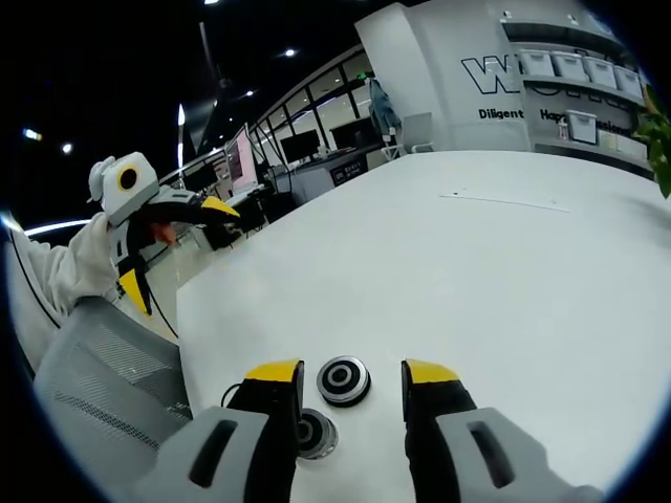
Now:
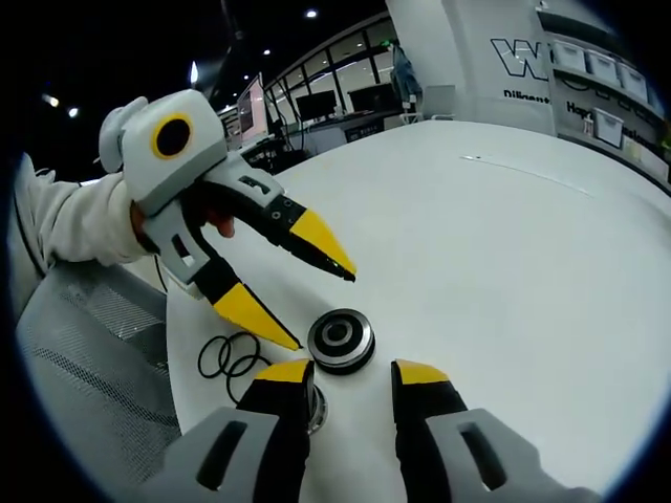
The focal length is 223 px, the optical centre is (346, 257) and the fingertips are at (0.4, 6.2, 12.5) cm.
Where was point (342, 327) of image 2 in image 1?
[343, 371]
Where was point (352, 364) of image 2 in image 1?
[354, 398]
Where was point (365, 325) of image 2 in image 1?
[361, 368]
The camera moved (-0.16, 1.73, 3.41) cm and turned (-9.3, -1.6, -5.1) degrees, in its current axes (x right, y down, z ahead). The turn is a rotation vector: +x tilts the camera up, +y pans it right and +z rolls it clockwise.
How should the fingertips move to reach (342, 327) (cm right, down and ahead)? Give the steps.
Same point in image 1: (343, 371)
Lens distortion: small
Corrected for the turn = (343, 371) rotated by (9.3, 1.6, 5.1) degrees = (341, 328)
Disparity in x = 341 - 342 = -1 px, too small to triangulate
Estimated depth: about 13.3 cm
Right of the camera = (x - centre x) * depth / focal length = (342 - 346) * 13.3 / 223 = -0.2 cm
Down from the camera = (y - centre y) * depth / focal length = (327 - 257) * 13.3 / 223 = 4.2 cm
From the fingertips = (right, down, depth) - fingertips = (-0.2, 4.2, 13.3) - (0.4, 6.2, 12.5) = (-0.6, -2.0, 0.8) cm
Between the fingers? no
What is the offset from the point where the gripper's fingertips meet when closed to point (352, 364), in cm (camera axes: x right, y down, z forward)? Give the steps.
Same point in image 1: (354, 398)
Lens distortion: too large to triangulate
Estimated depth: about 11.8 cm
Right of the camera: about 0.4 cm
Down from the camera: about 6.2 cm
From the fingertips = (right, down, depth) - fingertips = (0.4, 6.2, 11.8) - (0.4, 6.2, 12.5) = (0.0, 0.0, -0.7) cm
Between the fingers? yes
